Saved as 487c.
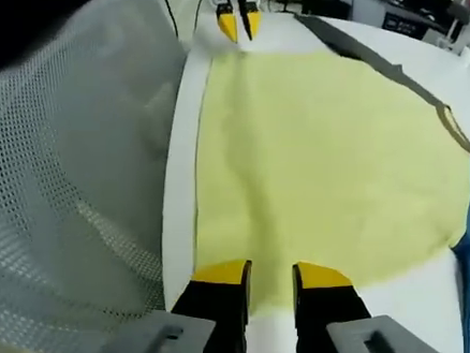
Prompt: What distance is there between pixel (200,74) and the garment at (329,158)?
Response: 8.7 in

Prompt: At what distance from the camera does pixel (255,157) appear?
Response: 8.3 in

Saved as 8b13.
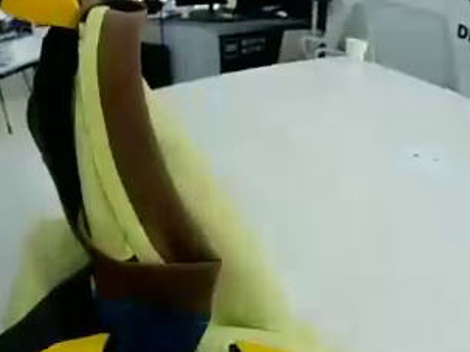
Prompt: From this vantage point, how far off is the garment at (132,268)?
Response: 4.7 in

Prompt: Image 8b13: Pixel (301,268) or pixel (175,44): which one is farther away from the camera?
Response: pixel (175,44)

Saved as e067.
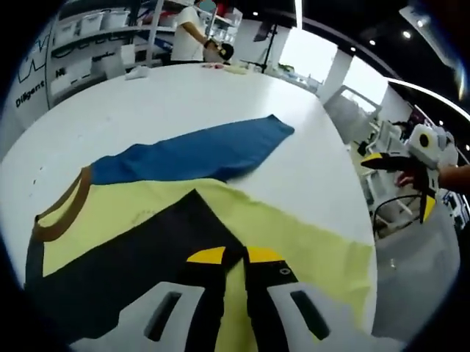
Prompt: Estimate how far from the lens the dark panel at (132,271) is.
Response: 3.7 in

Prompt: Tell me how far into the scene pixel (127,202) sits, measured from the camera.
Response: 5.4 in

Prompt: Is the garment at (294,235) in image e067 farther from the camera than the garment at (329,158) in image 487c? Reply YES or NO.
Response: NO

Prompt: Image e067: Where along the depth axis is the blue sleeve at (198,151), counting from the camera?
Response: 9.0 in

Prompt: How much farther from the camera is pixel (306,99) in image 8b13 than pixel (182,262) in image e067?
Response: 19.4 in

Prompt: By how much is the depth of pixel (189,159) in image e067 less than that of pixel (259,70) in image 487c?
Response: 3.7 in

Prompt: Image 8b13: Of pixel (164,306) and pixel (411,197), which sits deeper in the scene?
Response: pixel (411,197)

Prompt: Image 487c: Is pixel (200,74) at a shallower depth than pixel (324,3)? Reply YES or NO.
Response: YES

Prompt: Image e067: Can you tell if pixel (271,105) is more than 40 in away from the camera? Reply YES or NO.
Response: NO

